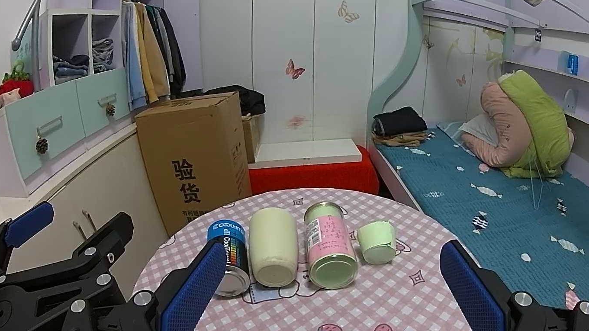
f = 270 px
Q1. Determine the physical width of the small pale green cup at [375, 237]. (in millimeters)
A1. About 55 millimeters.

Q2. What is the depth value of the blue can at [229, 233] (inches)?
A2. About 14.5 inches.

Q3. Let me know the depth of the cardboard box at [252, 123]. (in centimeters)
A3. About 150.5 centimeters.

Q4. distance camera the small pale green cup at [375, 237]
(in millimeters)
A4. About 381 millimeters.

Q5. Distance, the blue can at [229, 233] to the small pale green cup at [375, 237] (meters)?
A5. About 0.219 meters.

